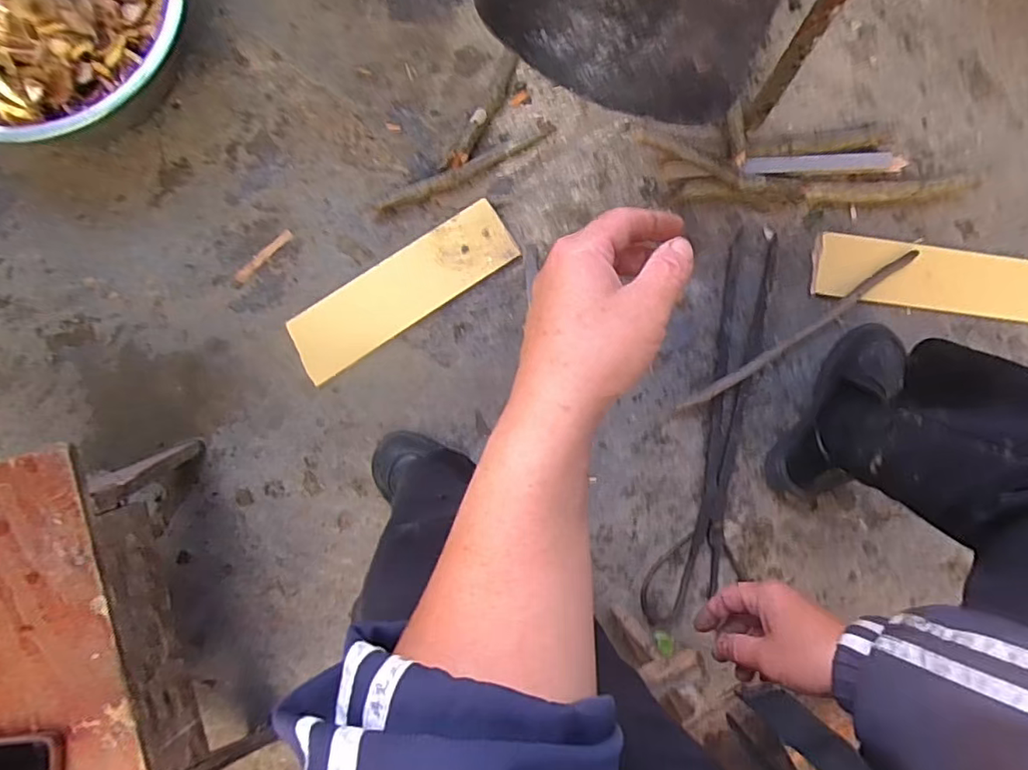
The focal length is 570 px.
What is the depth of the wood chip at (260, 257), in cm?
70.4
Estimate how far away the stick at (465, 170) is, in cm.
71.6
